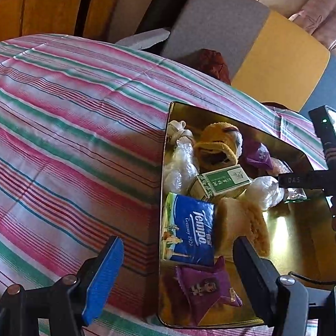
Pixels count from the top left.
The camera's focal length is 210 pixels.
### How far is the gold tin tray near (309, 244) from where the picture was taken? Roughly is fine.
Depth: 10 in.

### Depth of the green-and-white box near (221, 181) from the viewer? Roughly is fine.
Approximately 9 in.

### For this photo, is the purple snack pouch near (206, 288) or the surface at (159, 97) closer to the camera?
The purple snack pouch near (206, 288) is nearer.

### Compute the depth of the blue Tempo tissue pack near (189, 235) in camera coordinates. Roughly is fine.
7 in, roughly.

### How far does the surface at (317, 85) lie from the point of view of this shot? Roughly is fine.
It's roughly 30 in from the lens.

